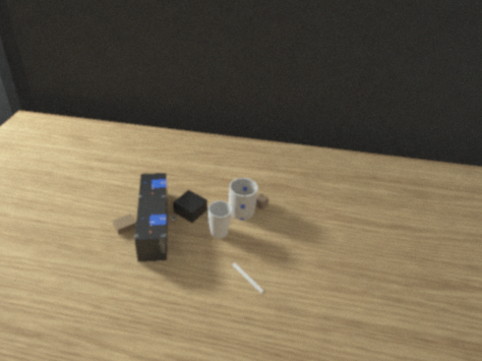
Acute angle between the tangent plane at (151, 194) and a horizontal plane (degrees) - 0 degrees
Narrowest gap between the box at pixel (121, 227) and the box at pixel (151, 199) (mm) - 10 mm
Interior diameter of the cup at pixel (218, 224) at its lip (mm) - 55 mm
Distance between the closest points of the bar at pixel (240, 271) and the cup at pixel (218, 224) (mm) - 85 mm
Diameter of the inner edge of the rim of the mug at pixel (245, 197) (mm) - 68 mm
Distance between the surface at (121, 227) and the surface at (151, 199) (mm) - 104 mm
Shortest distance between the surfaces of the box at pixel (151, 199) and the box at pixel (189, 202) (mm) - 16 mm
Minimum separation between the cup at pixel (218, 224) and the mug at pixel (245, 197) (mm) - 34 mm
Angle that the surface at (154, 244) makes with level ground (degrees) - 89 degrees
